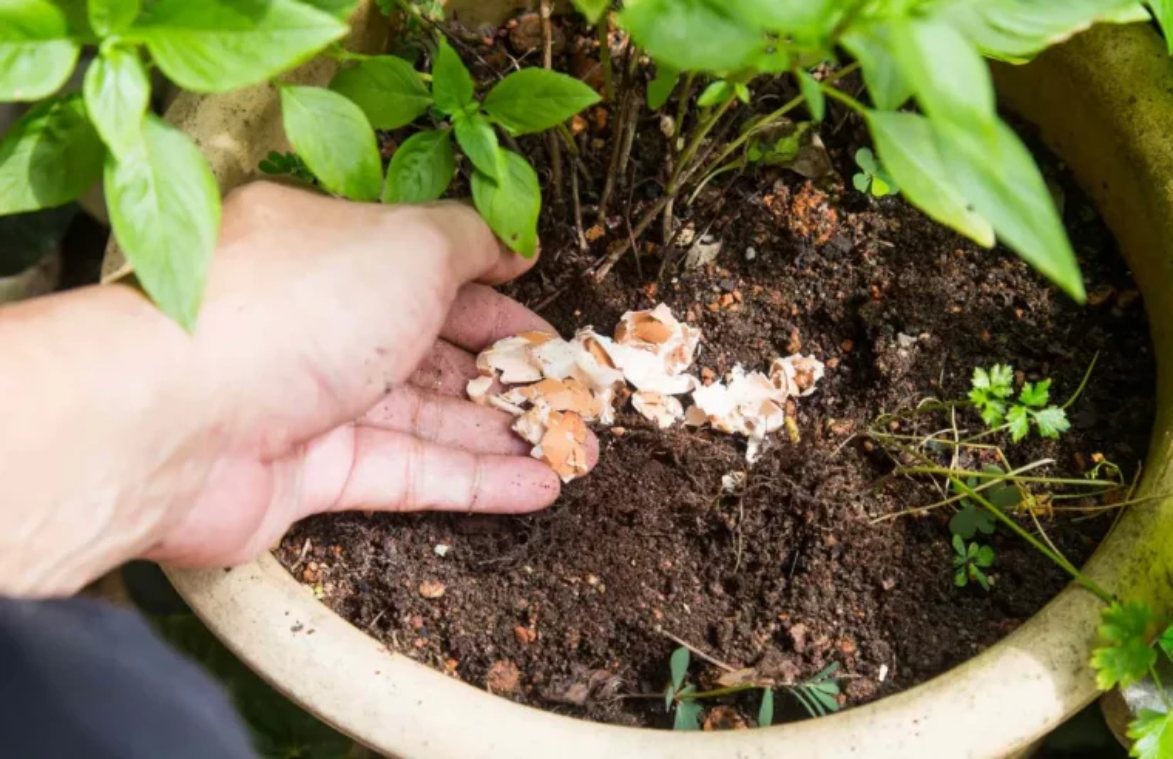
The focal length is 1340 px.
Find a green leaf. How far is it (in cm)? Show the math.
Position in the image: (165, 218)
Edges: (150, 116), (184, 327)
Apparent size = sqrt((184 - 150)**2 + (327 - 116)**2) = 214 px
Physical size ~ 7.3 cm
Depth = focal length * physical size / apparent size = 1340 * 7.3 / 214 = 45.7 cm
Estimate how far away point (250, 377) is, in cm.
53.3
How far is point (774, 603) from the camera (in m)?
0.608
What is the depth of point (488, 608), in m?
0.612
